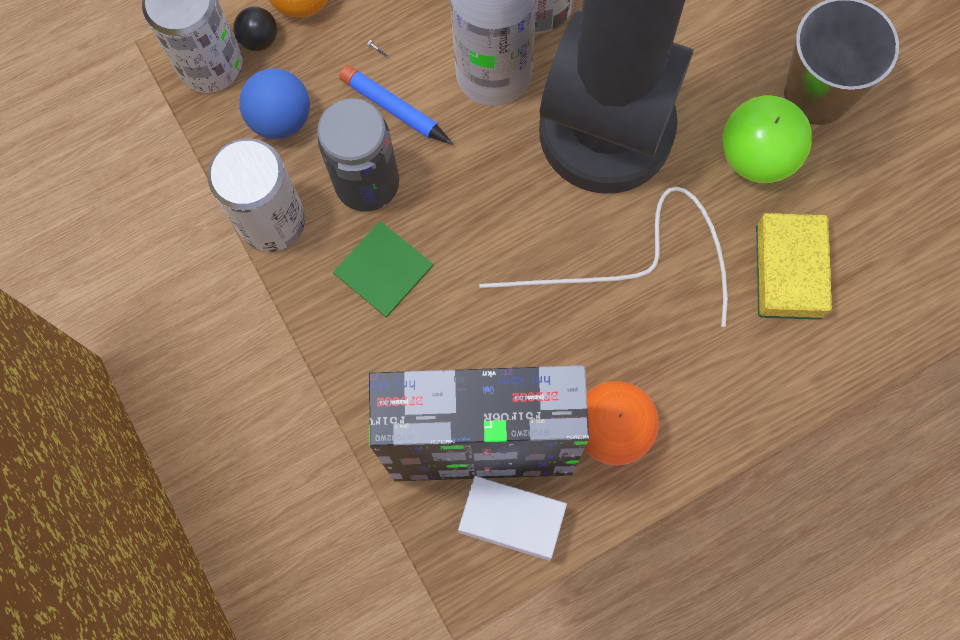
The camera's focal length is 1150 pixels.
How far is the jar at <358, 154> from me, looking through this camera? I'd say 0.983 metres.
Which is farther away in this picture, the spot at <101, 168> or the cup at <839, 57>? The spot at <101, 168>, by depth.
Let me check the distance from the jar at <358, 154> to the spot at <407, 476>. They're about 0.282 metres apart.
